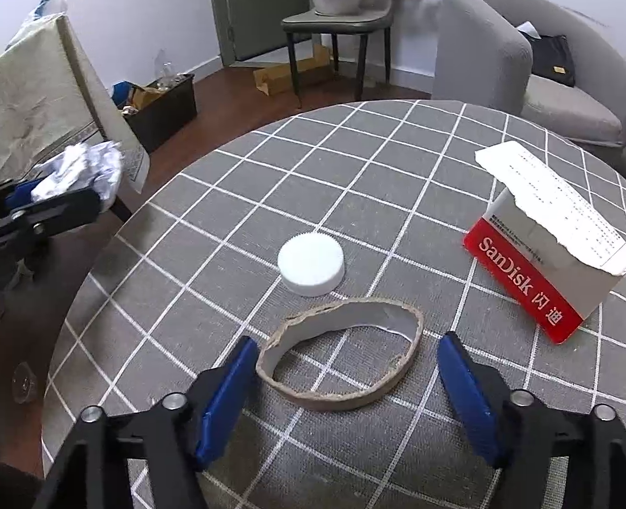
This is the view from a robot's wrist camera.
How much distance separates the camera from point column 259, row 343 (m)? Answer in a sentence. Along the camera's viewing axis, point column 259, row 343 is 0.129 meters out.
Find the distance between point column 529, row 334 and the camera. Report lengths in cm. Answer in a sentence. The range from the camera to point column 529, row 334 is 11.4 centimeters.
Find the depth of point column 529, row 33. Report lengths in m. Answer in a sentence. Along the camera's viewing axis, point column 529, row 33 is 0.743 meters out.
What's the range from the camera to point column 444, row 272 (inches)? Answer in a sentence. The camera sees point column 444, row 272 at a depth of 5.5 inches.
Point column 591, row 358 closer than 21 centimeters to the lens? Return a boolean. True
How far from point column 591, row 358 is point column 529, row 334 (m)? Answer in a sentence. A straight line from point column 529, row 334 to point column 591, row 358 would be 0.040 meters long.
